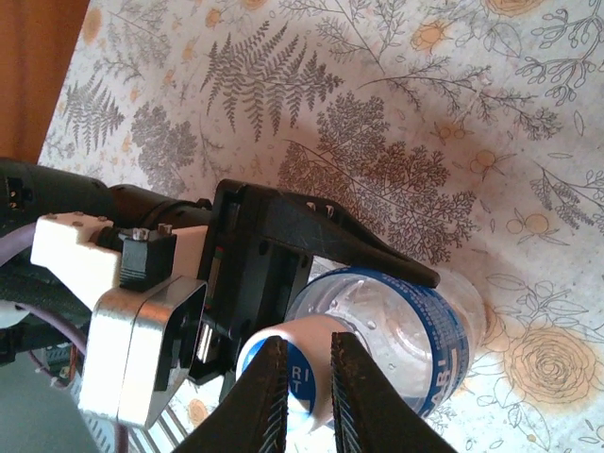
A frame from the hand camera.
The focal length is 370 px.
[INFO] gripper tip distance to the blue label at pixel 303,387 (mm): 9
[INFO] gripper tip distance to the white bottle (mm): 46
